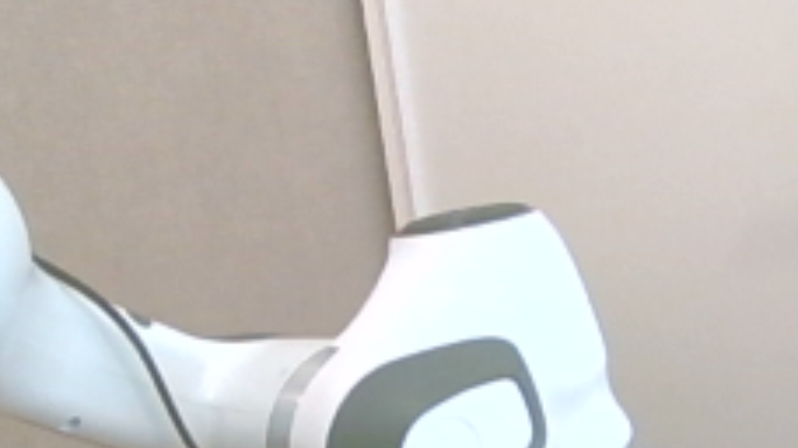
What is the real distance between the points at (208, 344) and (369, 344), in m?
0.11
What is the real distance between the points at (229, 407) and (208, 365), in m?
0.03
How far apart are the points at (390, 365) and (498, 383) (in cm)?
4.8
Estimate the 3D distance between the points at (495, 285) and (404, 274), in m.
0.04
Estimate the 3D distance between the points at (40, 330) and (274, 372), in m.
0.10
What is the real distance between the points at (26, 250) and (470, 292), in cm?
19.2
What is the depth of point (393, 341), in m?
0.59
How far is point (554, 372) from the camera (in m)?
0.63
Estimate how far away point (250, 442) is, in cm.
61.5
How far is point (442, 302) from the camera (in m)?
0.60
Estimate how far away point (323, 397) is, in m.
0.58
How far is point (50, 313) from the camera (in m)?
0.58
